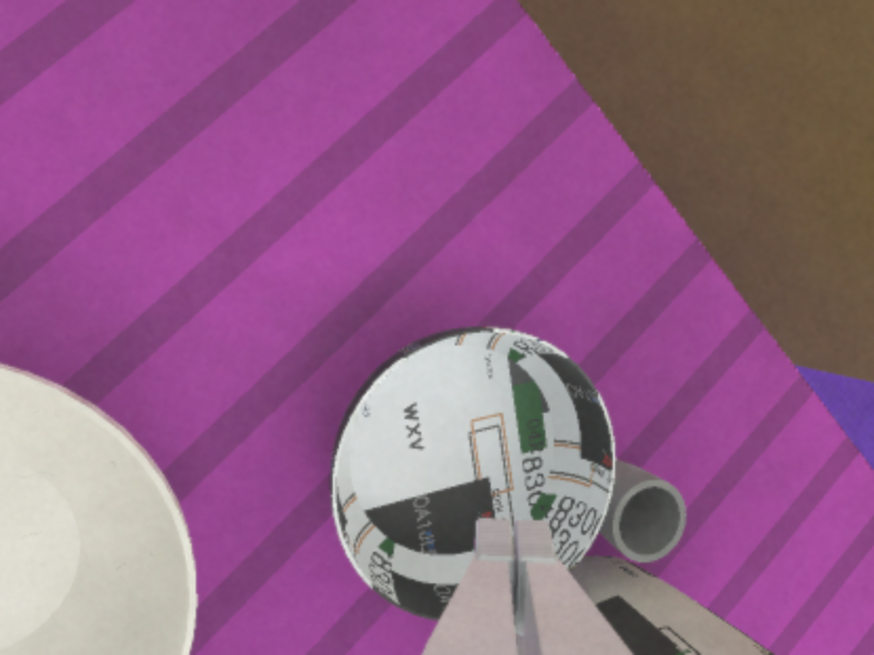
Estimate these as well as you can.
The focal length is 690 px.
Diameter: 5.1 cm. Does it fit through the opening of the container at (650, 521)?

No.

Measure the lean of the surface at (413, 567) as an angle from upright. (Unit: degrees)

28

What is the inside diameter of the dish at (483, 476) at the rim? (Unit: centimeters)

11.8

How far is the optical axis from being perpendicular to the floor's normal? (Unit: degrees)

74

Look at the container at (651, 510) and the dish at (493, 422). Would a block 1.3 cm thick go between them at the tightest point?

No.

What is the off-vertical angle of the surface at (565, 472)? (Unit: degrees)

29

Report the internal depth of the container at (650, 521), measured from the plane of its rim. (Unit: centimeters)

3.4

